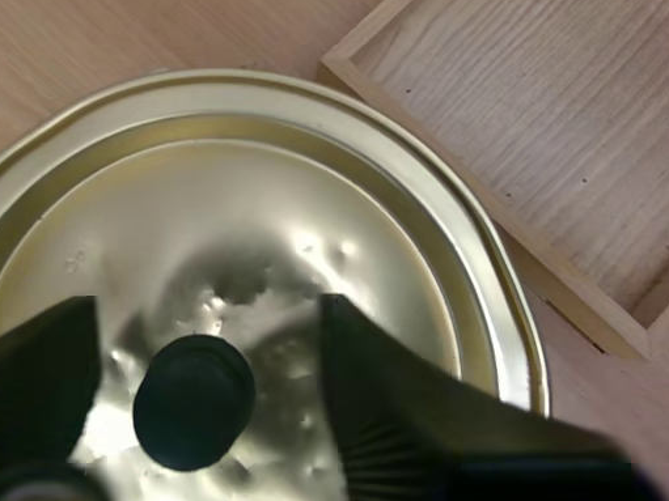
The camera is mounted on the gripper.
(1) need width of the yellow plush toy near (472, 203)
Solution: not in the image
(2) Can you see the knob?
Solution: yes
